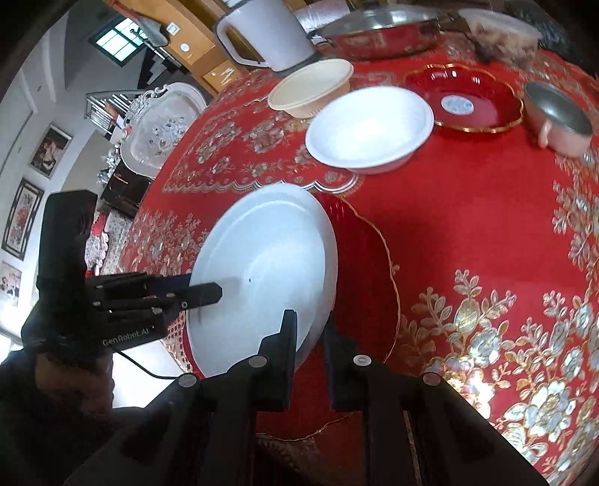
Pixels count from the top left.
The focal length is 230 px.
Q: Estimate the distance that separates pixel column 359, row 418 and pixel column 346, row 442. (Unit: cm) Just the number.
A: 2.7
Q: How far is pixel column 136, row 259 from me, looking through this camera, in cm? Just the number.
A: 47.9
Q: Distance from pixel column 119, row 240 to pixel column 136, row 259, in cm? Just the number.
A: 321.0
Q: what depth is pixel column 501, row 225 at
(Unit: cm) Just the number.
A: 14.0
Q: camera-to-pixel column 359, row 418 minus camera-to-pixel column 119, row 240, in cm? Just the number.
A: -249.5
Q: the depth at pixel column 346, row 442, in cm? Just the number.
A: 14.1
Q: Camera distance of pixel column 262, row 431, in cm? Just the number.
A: 12.9
